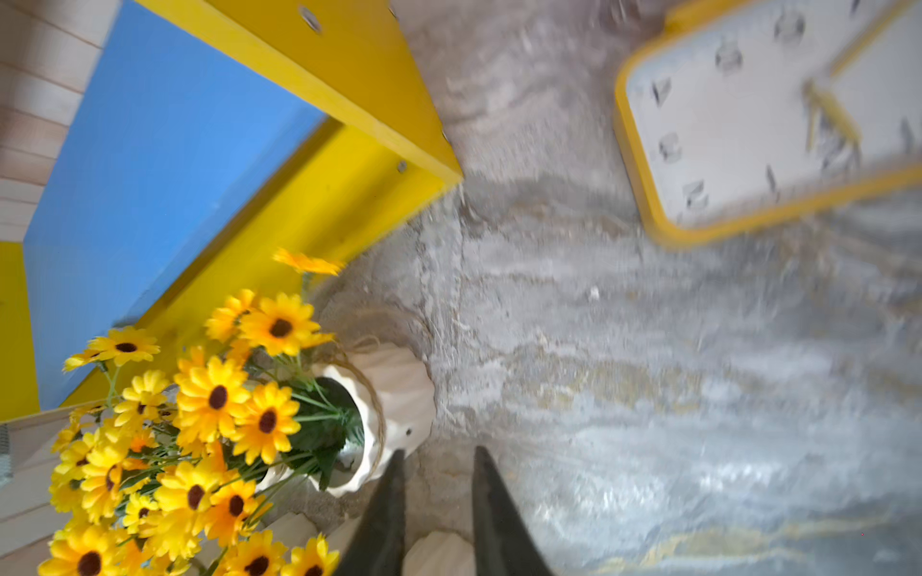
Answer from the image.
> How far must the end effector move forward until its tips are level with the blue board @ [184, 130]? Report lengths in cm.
About 15 cm.
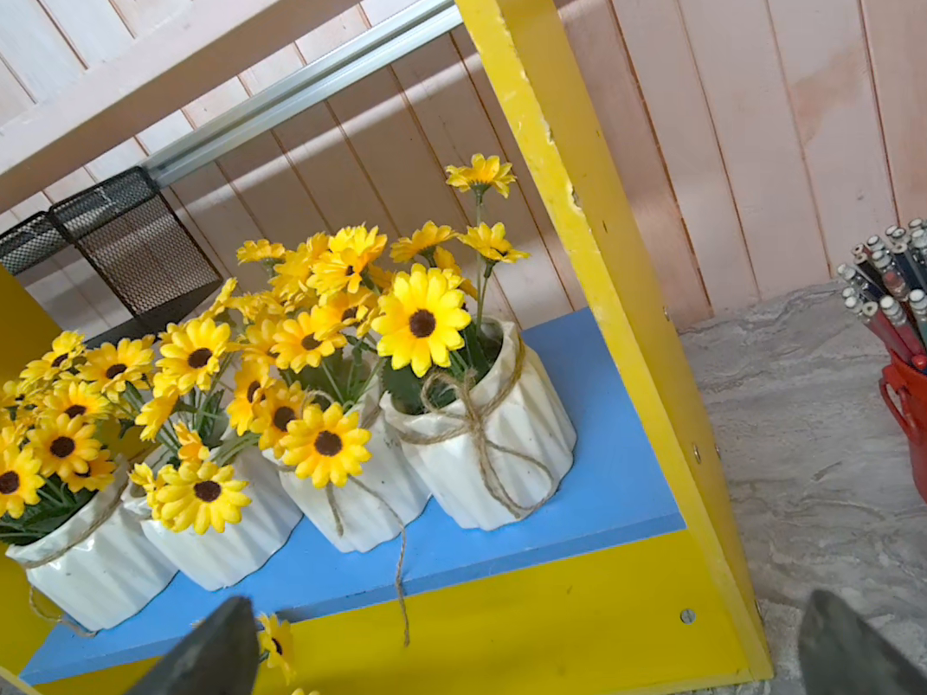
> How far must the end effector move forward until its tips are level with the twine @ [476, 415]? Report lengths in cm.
About 17 cm.
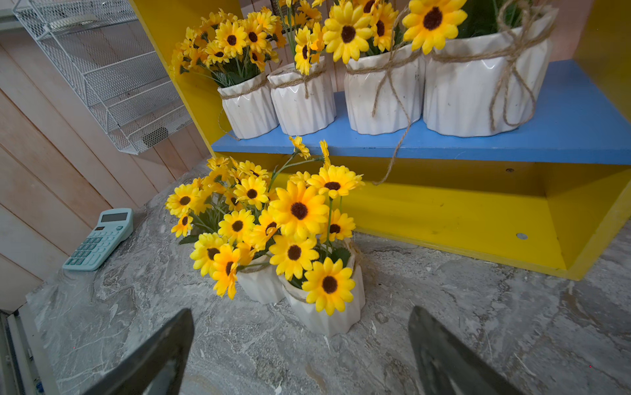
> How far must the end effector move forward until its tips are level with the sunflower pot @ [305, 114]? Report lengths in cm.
About 27 cm.
